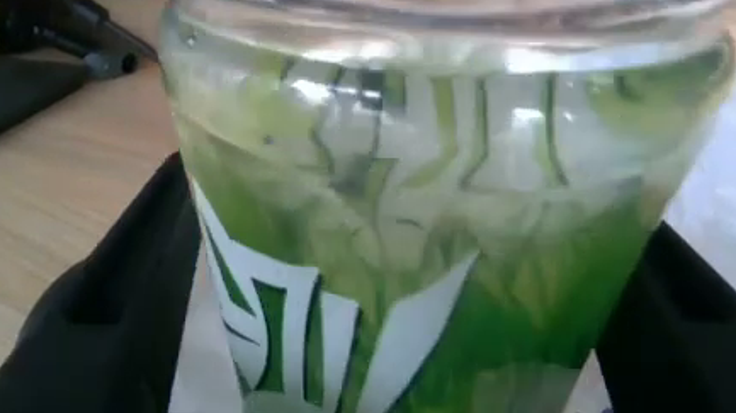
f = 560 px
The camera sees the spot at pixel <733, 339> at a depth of 8 centimeters.
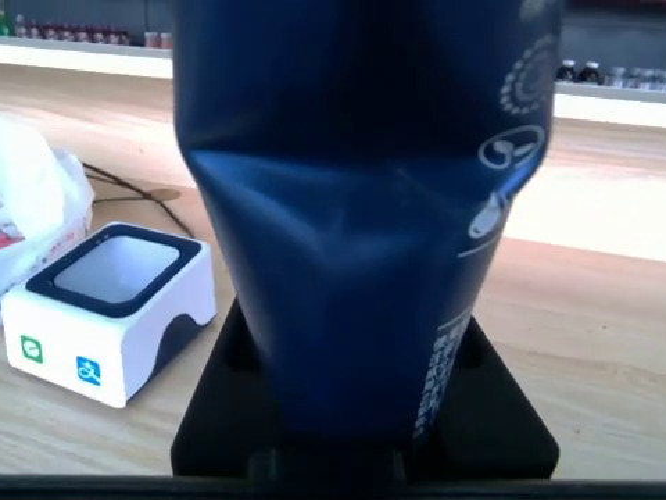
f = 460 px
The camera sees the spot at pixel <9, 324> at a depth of 29 centimeters.
